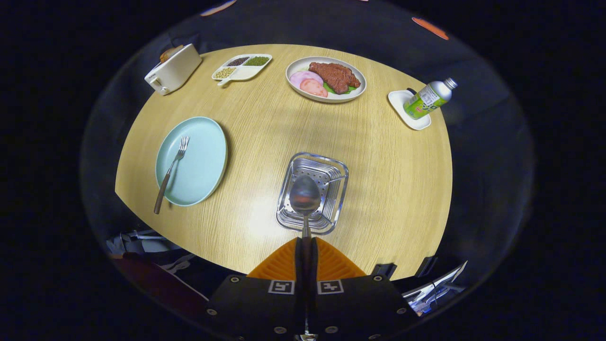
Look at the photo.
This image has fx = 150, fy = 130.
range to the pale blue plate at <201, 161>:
259 millimetres
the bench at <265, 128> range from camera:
286 millimetres
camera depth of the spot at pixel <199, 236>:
241 millimetres
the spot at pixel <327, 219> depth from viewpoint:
260 millimetres
